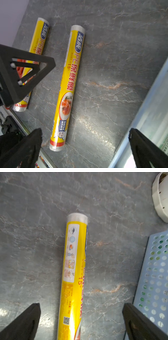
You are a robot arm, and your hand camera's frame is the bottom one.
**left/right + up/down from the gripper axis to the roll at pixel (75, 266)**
0.6 cm to the left and 0.3 cm up

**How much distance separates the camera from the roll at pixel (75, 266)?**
15.3 cm

